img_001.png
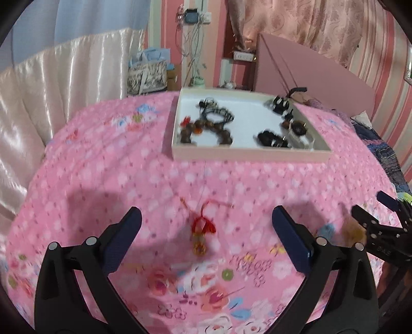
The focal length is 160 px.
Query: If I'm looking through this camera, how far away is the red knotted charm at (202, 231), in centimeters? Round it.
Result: 18 cm.
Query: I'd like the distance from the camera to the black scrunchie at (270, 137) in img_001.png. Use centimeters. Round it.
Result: 30 cm.
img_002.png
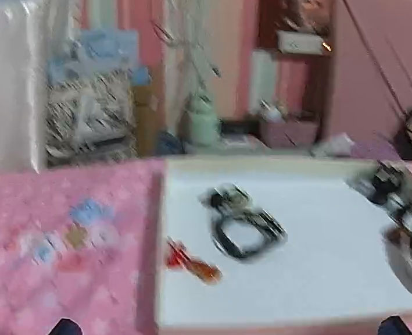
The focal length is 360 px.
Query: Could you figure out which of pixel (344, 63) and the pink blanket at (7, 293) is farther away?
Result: Pixel (344, 63).
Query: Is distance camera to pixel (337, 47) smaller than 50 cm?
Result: No.
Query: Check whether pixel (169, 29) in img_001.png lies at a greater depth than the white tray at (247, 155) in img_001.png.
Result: Yes.
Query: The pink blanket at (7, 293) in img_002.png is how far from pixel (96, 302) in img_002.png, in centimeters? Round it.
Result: 9 cm.
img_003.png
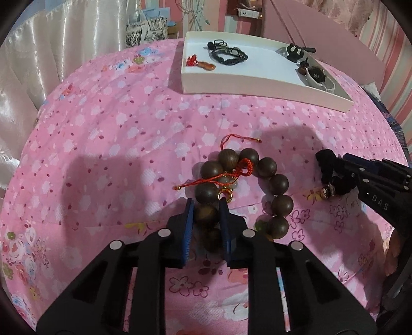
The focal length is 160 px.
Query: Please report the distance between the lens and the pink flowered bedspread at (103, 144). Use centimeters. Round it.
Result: 15 cm.
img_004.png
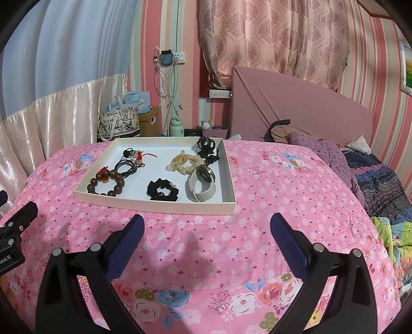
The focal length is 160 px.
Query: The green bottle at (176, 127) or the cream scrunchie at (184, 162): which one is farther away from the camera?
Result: The green bottle.
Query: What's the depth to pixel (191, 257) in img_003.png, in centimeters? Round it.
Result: 11 cm.
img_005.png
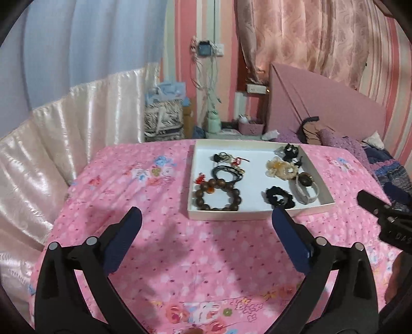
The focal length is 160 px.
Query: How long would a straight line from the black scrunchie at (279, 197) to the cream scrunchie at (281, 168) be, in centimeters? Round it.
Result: 9 cm.
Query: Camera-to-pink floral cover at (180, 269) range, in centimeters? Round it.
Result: 21 cm.
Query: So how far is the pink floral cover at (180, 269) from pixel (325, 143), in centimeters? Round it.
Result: 113 cm.
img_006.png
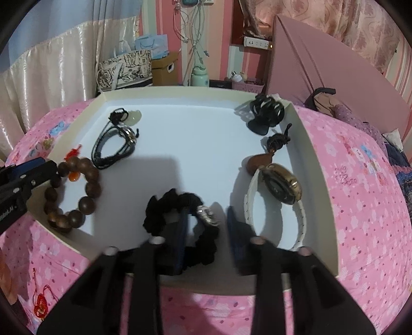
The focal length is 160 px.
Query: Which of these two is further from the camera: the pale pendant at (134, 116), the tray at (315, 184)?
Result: The pale pendant.
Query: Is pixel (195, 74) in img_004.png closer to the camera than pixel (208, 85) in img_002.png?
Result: Yes.
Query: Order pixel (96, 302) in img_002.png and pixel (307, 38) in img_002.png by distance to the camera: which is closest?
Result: Pixel (96, 302) in img_002.png.
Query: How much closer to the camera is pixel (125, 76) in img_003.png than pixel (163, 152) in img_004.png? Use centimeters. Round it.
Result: 21 cm.
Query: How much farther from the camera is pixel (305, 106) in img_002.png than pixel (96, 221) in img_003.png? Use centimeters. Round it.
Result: 114 cm.
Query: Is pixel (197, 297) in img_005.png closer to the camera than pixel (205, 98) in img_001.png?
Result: Yes.
